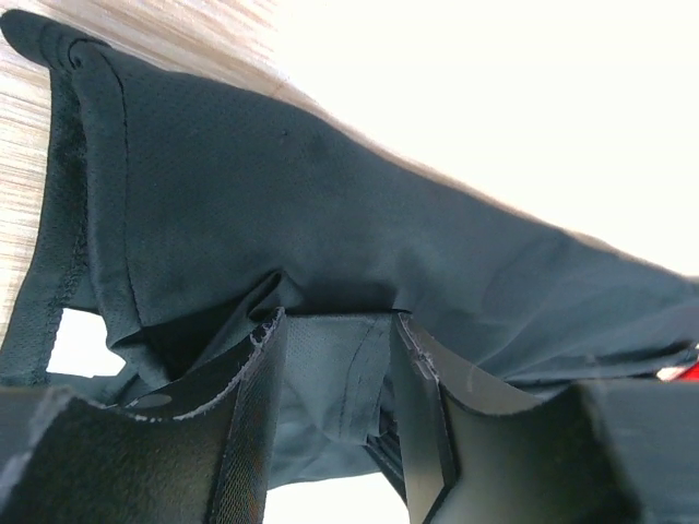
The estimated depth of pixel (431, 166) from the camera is 16 centimetres.
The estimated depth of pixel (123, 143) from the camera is 10 centimetres.
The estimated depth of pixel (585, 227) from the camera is 23 centimetres.
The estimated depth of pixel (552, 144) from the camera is 17 centimetres.
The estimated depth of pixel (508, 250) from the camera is 20 centimetres.
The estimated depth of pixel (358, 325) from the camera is 18 centimetres.
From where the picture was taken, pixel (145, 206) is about 12 centimetres away.
